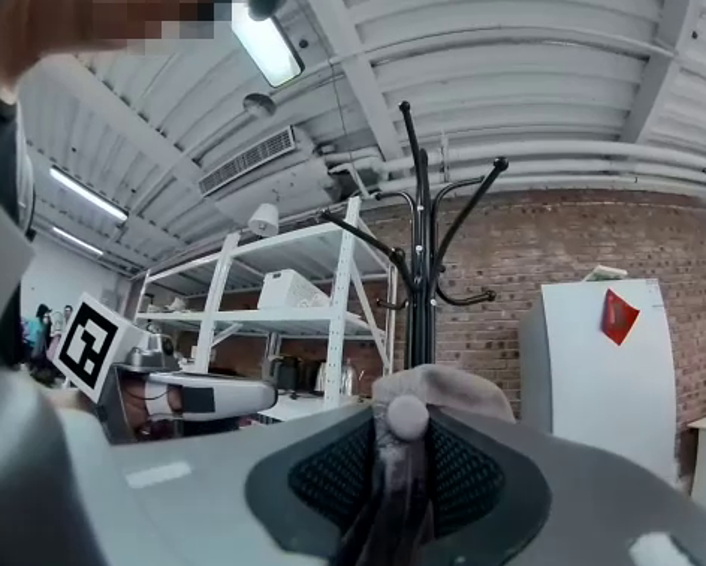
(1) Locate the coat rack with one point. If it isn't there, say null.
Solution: (416, 259)
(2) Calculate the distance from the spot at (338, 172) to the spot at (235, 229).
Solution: 1605 millimetres
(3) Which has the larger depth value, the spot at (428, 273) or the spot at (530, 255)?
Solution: the spot at (530, 255)
